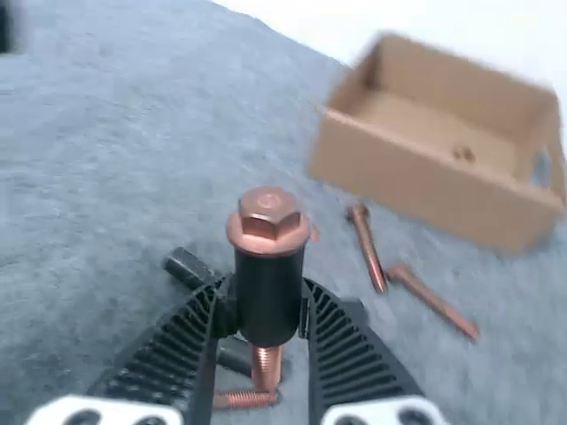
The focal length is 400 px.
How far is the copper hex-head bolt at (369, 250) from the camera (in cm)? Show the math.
Actual size ≈ 7.4 cm
Endpoints: (354, 204), (383, 292)
Size in pixels = √((383 − 354)² + (292 − 204)²) = 93 px
Depth = focal length × actual size / size in pixels = 400 × 7.4 / 93 = 31.8 cm
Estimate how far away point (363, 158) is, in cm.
31.2
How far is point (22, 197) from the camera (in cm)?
28.5
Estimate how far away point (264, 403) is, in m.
0.224
